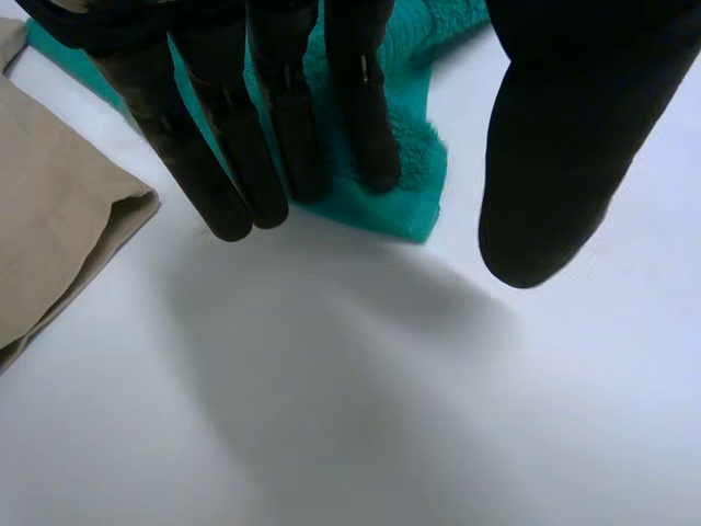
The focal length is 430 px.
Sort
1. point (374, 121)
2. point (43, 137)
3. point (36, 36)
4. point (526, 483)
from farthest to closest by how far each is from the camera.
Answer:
point (36, 36) → point (43, 137) → point (374, 121) → point (526, 483)

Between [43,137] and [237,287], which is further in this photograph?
[43,137]

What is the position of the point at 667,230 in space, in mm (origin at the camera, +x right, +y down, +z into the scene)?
(108, -12, 146)

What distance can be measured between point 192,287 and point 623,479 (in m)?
0.154

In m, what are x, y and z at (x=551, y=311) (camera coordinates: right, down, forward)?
(0.065, 0.015, 0.139)

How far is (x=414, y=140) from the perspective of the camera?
183 millimetres

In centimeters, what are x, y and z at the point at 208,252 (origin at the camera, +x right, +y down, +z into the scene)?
(-5.9, -0.6, 17.6)

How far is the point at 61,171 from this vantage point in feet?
0.688

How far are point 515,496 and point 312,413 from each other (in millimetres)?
63

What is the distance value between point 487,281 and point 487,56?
0.126 metres

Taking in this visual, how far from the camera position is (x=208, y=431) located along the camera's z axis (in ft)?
0.462

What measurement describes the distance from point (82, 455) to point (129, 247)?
8.4 centimetres

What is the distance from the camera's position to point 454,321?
0.469 ft

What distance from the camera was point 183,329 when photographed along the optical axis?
0.527ft

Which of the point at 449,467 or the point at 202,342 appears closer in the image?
the point at 449,467

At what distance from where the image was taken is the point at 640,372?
0.126m

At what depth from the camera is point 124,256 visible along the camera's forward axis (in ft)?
0.606

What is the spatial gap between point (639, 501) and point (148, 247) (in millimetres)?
191

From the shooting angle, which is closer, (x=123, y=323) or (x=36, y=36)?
(x=123, y=323)

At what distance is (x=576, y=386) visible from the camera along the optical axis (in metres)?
0.127

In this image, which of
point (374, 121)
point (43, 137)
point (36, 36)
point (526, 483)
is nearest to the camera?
point (526, 483)

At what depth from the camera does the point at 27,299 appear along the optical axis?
17.6cm

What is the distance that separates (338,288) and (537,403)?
7.4 centimetres
